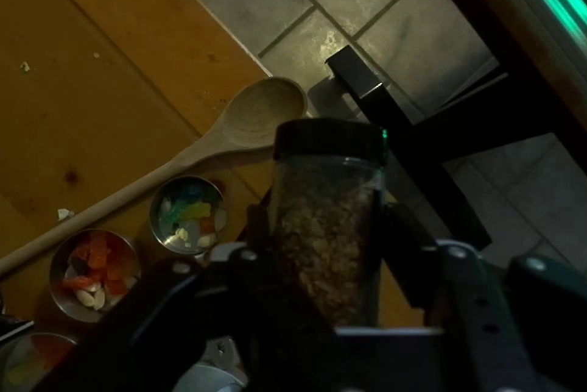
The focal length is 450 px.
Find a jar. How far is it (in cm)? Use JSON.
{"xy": [329, 150], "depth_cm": 15.5}
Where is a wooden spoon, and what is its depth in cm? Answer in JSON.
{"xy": [269, 103], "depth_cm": 38.0}
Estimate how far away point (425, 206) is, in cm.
123.6
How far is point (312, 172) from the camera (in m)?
0.155
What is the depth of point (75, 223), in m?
0.368
